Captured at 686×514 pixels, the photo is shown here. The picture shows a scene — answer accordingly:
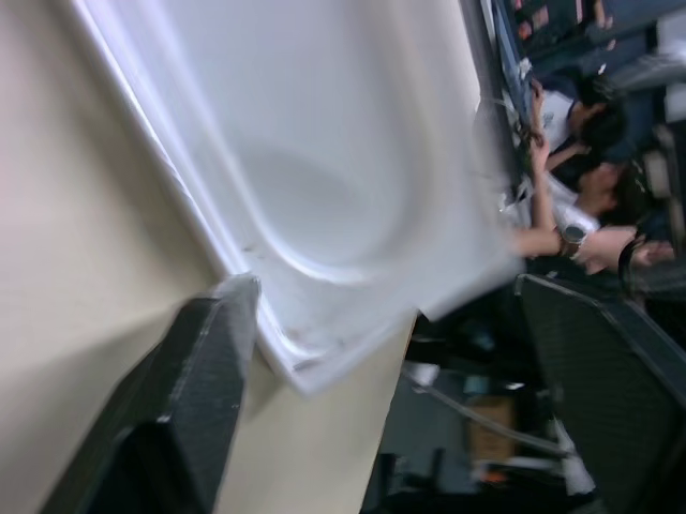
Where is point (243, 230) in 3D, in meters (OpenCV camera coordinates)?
(-0.026, -0.007, 0.110)

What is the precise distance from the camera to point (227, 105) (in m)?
0.104

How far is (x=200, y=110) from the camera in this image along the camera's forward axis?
0.330 feet

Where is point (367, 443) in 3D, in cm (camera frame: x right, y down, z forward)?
(1.0, 8.1, 18.5)

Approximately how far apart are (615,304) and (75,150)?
113mm

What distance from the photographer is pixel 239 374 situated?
0.085 metres

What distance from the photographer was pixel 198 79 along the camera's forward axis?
0.100 metres

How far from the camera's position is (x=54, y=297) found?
90 mm

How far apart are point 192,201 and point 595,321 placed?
0.088m

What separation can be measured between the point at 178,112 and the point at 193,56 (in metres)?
0.014

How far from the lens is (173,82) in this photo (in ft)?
0.315

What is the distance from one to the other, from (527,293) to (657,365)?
0.044m

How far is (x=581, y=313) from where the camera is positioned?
0.078 metres

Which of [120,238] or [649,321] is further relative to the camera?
[120,238]

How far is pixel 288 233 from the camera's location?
0.118 metres

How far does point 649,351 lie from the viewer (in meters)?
0.063

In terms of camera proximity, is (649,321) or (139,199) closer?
(649,321)

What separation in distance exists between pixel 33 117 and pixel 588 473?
0.127m

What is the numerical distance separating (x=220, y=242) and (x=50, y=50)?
5.3 centimetres

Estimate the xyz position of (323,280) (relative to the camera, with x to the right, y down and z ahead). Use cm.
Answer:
(-0.6, 0.6, 12.4)

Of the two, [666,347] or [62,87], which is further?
[62,87]
